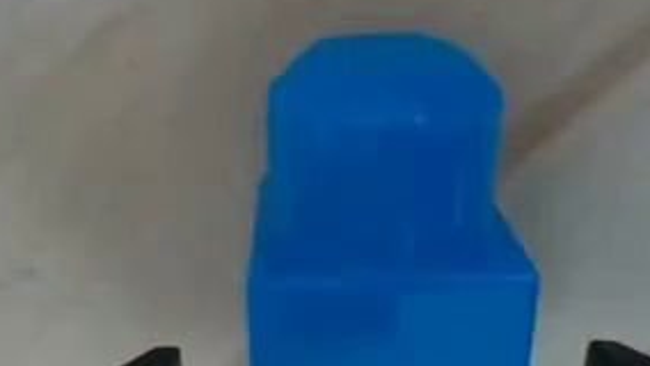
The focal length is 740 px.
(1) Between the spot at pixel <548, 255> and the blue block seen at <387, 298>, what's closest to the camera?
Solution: the blue block seen at <387, 298>
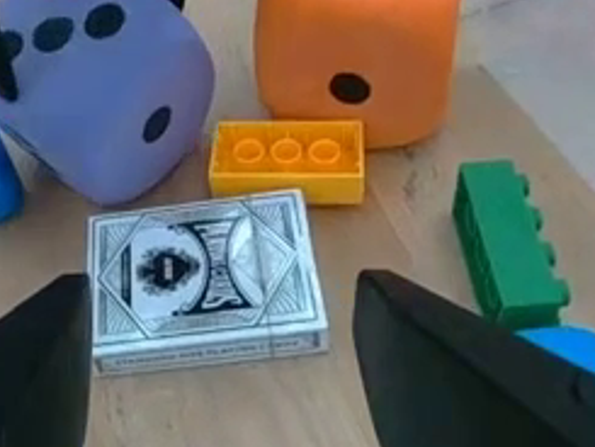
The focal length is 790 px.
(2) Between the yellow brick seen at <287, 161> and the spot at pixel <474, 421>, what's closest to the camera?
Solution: the spot at pixel <474, 421>
